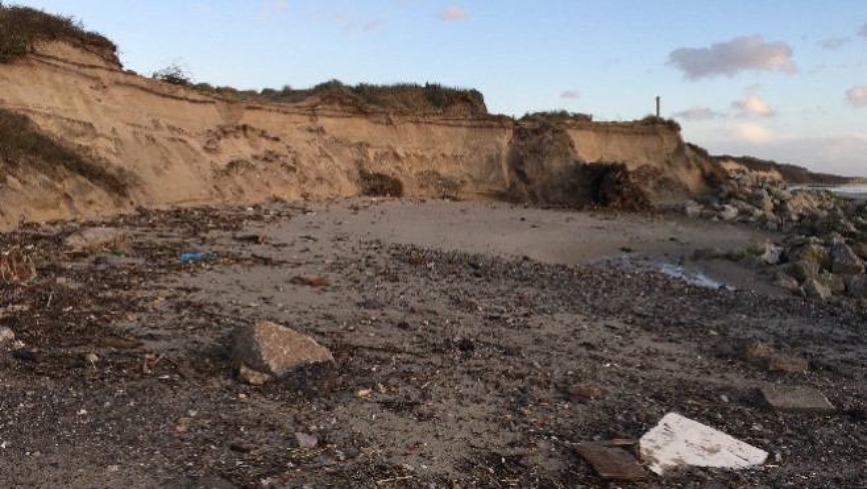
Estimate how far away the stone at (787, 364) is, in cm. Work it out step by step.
Opposite edges: (766, 361), (808, 365)
Physical size: about 37.0 cm
Size in the image = sqrt((808 - 766)^2 + (365 - 361)^2) = 42 px
Focal length: about 770 px
Distance from the camera = focal length * physical size / size in the image = 770 * 37.0 / 42 = 678.3 cm
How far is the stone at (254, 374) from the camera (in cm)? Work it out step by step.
Opposite edges: (237, 367), (271, 381)
Physical size: about 25.3 cm
Size in the image = sqrt((271 - 237)^2 + (381 - 367)^2) = 37 px
Distance from the camera = focal length * physical size / size in the image = 770 * 25.3 / 37 = 526.5 cm
